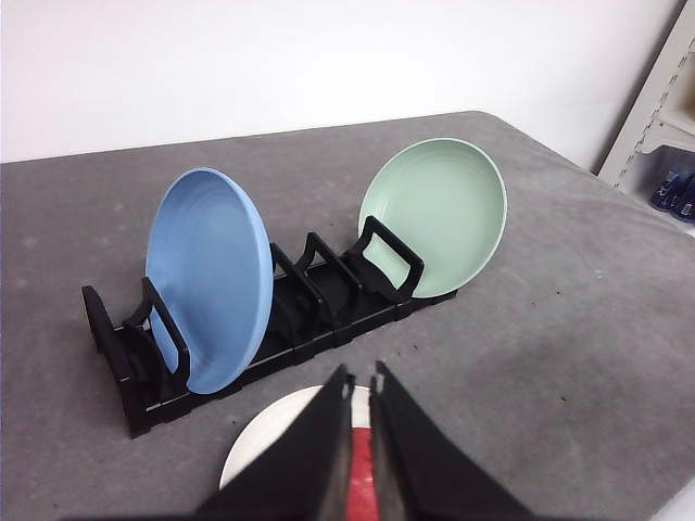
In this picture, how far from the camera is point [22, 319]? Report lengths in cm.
50.5 cm

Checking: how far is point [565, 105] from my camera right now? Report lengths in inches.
54.8 in

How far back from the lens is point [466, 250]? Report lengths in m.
0.582 m

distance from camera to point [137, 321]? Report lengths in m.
0.482 m

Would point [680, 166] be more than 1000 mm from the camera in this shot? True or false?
True

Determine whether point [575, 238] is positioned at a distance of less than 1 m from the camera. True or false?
True

